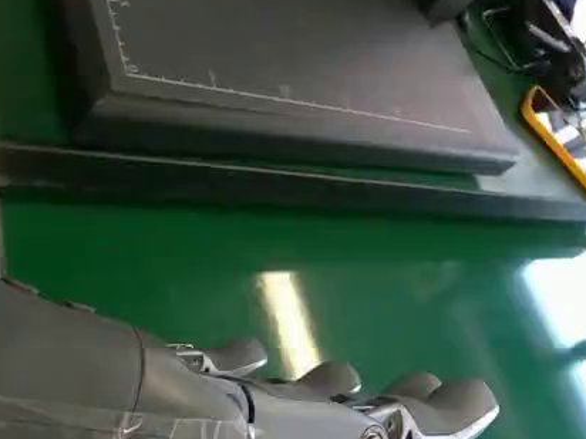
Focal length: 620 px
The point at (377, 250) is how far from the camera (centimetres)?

Approximately 51.4 cm.

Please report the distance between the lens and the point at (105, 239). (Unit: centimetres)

I'd say 37.5 cm.

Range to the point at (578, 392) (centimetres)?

58.6 cm.

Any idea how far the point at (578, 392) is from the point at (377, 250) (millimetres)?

Around 264 mm, point to point.

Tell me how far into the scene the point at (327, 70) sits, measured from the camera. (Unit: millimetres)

It's about 415 mm away.

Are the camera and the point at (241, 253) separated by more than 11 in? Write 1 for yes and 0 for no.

1

